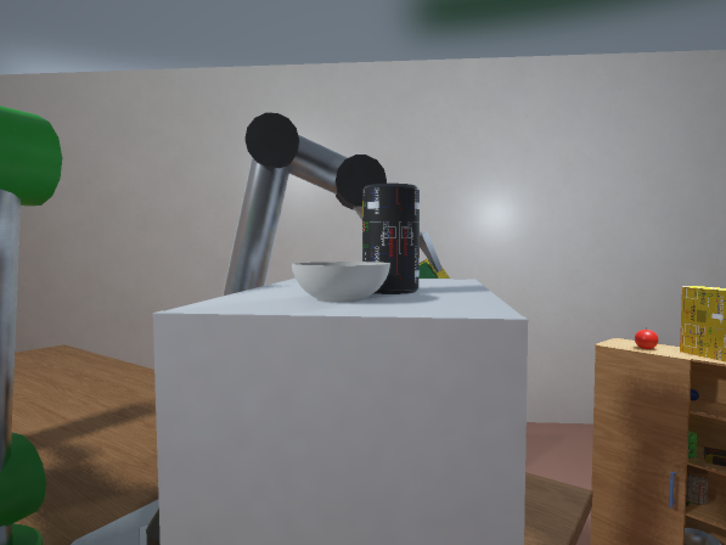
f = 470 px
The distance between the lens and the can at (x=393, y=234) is 51cm.
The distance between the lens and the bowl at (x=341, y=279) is 43cm.
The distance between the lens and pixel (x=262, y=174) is 82cm.
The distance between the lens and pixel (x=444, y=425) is 35cm.
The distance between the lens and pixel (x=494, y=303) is 44cm.
